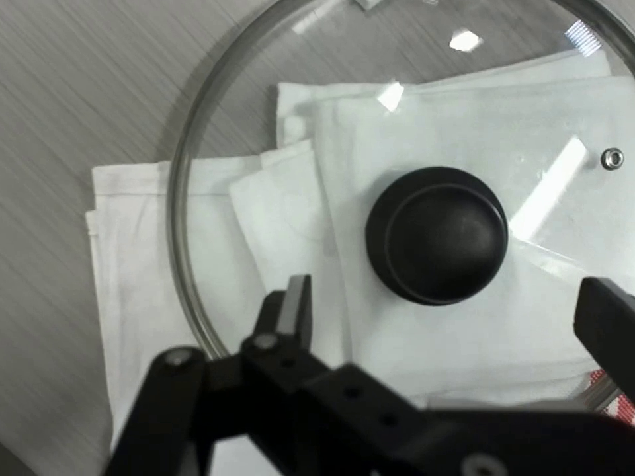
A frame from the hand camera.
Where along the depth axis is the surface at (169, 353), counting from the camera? about 4.3 inches
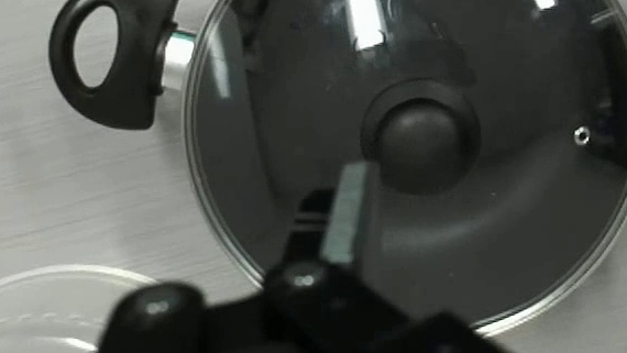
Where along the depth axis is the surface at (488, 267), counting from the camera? about 18.4 inches
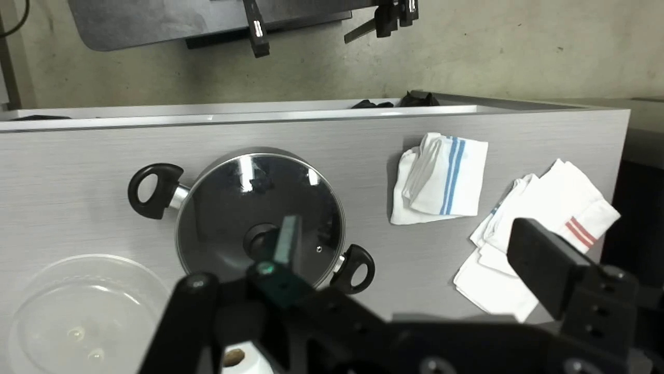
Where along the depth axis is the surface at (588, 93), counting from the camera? about 72.4 inches
